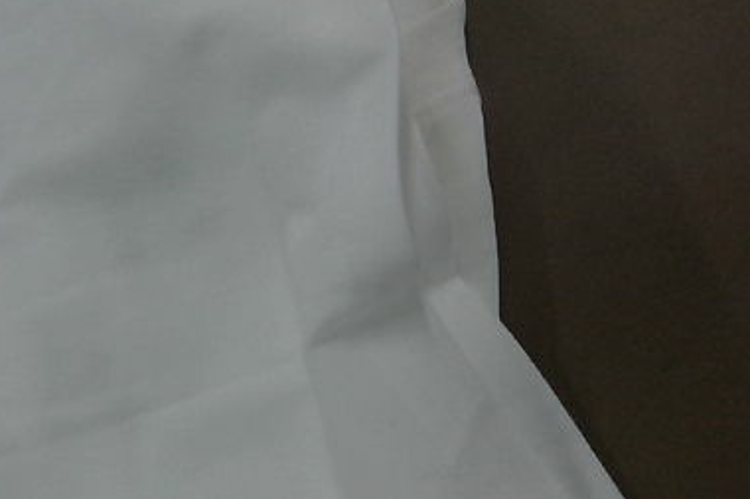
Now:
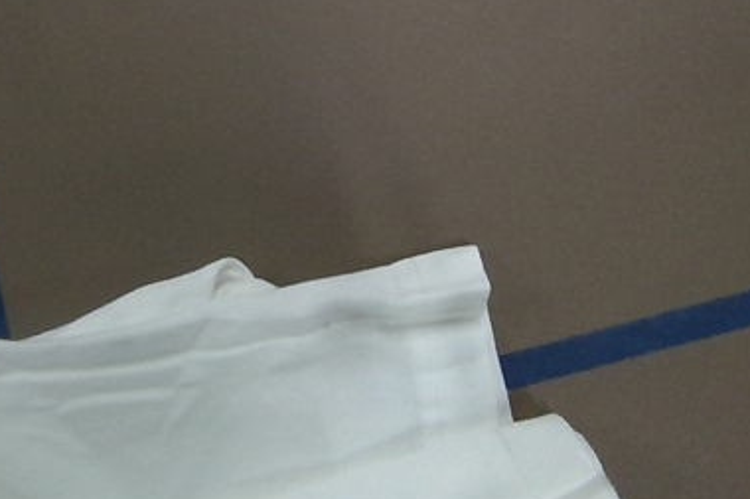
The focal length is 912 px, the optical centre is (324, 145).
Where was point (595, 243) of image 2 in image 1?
out of view
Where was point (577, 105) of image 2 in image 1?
out of view
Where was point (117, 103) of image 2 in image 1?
out of view
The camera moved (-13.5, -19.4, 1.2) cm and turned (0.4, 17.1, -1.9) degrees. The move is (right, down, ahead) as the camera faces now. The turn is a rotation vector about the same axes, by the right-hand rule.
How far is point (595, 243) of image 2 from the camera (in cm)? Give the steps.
Match in image 1: out of view, so can't triangulate
Depth by eye ≈ 26.3 cm
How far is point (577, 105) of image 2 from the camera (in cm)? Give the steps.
Match in image 1: out of view, so can't triangulate
Depth by eye ≈ 27.1 cm
